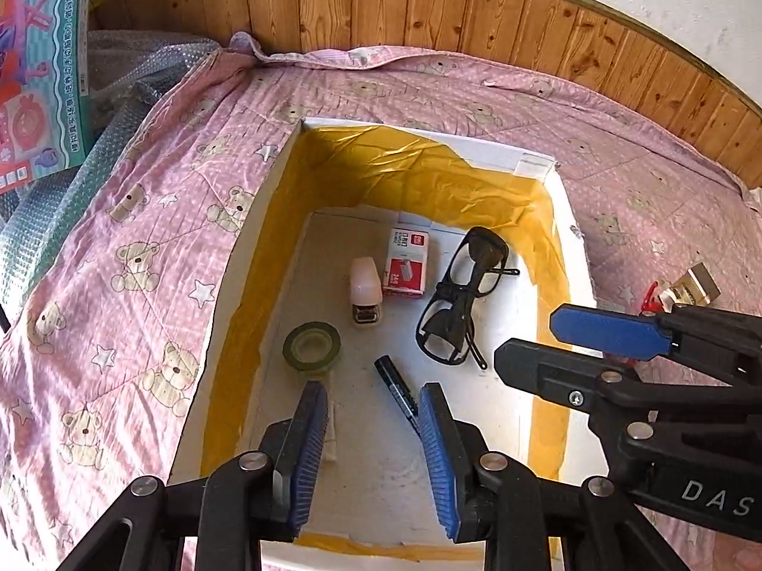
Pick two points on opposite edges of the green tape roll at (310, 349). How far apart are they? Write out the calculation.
True span: about 4.7 cm
Edges: (283, 346), (340, 346)
Apparent span = 340 - 283 = 57 px
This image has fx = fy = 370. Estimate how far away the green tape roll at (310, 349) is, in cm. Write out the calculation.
Distance = focal length * true span / apparent span = 370 * 4.7 / 57 = 30.5 cm
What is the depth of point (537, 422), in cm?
24.8
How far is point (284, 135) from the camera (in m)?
0.417
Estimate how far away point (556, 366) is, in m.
0.110
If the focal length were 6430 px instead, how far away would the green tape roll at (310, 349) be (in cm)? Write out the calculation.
Distance = focal length * true span / apparent span = 6430 * 4.7 / 57 = 530.2 cm
